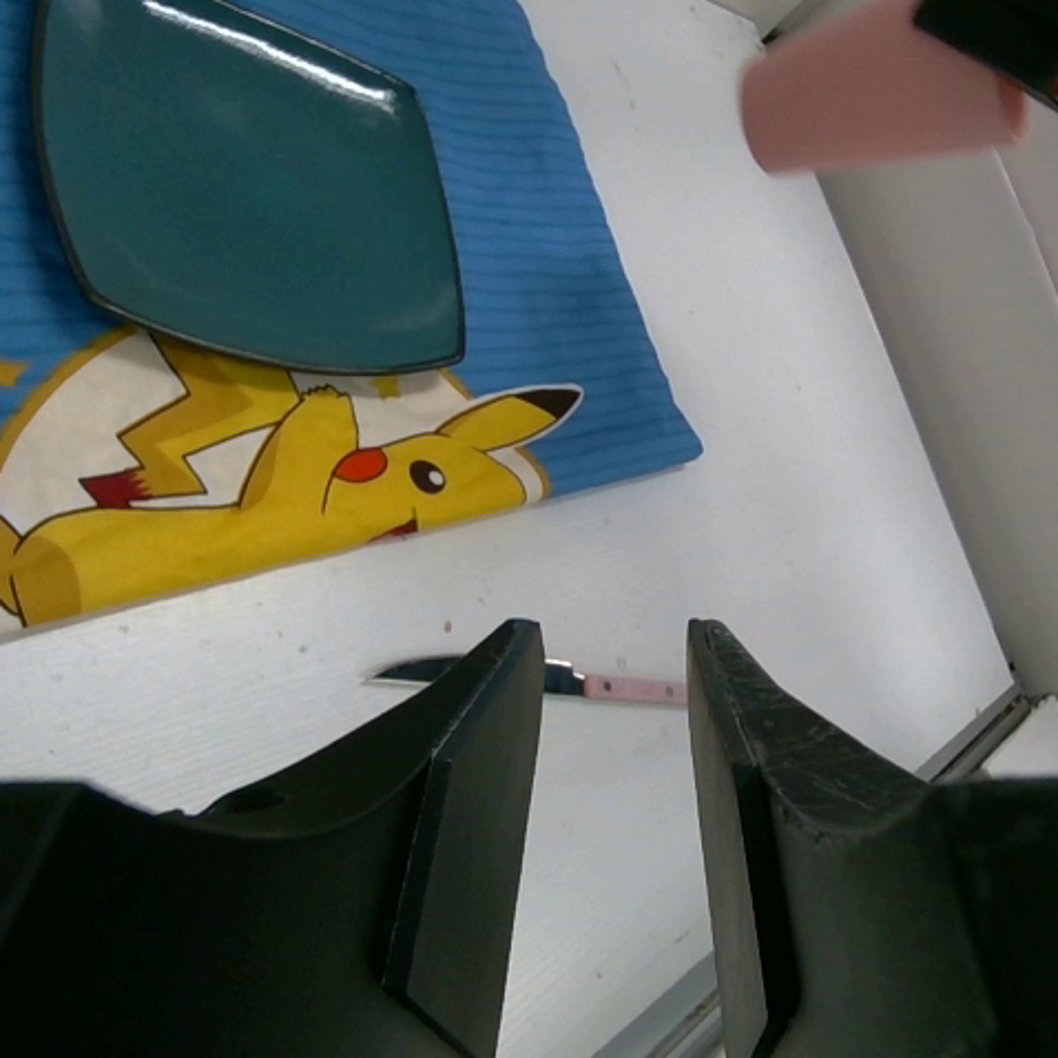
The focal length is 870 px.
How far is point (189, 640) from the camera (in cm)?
32.6
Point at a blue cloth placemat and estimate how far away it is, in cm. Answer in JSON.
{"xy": [49, 395], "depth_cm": 31.5}
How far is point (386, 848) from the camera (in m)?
0.07
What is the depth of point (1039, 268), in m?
0.79
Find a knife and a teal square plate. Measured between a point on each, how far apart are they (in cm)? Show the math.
Knife: pixel (561, 680), depth ≈ 44.0 cm
Teal square plate: pixel (242, 173), depth ≈ 38.7 cm
Offset in the image plane ≈ 27.4 cm
Depth offset = 44.0 - 38.7 = 5.3 cm
Distance = √(offset in the image plane² + depth offset²) = √(27.4² + 5.3²) = 27.9 cm
